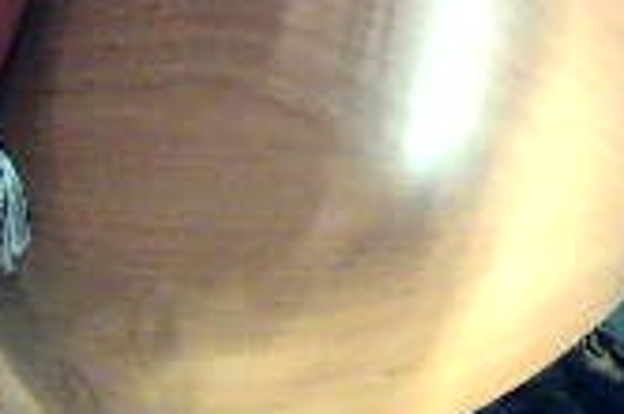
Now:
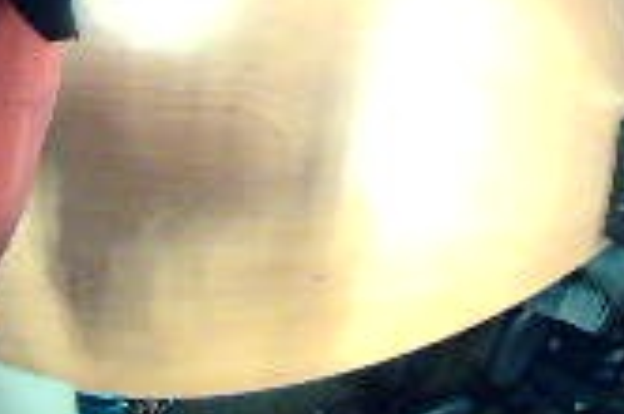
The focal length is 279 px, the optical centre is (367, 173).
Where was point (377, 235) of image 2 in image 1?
[487, 301]
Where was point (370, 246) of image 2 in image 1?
[474, 318]
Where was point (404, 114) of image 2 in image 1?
[553, 106]
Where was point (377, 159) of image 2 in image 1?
[512, 186]
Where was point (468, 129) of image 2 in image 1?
[608, 132]
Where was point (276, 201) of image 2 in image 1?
[333, 281]
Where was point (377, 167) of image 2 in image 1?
[510, 199]
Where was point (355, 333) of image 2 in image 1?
[428, 412]
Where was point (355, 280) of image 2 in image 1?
[444, 362]
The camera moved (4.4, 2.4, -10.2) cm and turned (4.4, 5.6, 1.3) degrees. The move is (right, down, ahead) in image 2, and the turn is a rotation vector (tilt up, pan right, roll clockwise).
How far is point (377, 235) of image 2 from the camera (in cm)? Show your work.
Match in image 1: (487, 301)
Lens distortion: too large to triangulate
Depth by eye ≈ 23.6 cm
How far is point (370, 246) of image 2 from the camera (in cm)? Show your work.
Match in image 1: (474, 318)
Lens distortion: too large to triangulate
Depth by eye ≈ 23.5 cm
